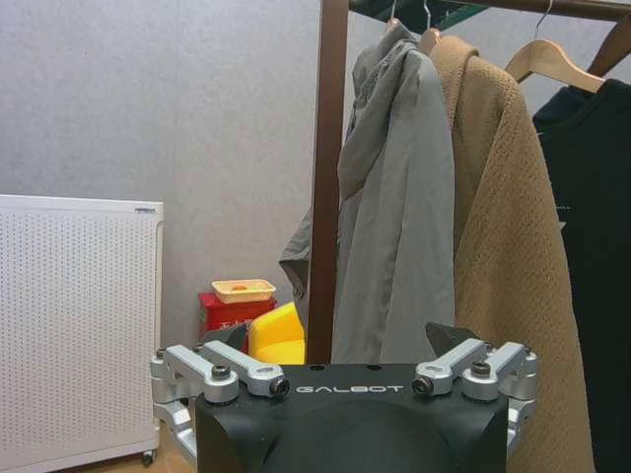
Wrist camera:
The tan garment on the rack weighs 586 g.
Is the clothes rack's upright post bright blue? No, it's brown.
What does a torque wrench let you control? How tightly a fastener is turned
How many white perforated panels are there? There is one white perforated panel.
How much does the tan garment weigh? 586 g
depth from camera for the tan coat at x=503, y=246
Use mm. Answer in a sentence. The range from the camera to the tan coat at x=503, y=246 is 341 mm.
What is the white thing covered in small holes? It is a pegboard-like panel on casters.
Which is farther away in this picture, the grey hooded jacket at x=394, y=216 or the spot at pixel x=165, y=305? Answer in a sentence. Of the grey hooded jacket at x=394, y=216 and the spot at pixel x=165, y=305, the more distant from the viewpoint is the spot at pixel x=165, y=305.
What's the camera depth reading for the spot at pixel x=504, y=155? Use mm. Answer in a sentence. Relative to the camera, the spot at pixel x=504, y=155 sits at a depth of 341 mm.
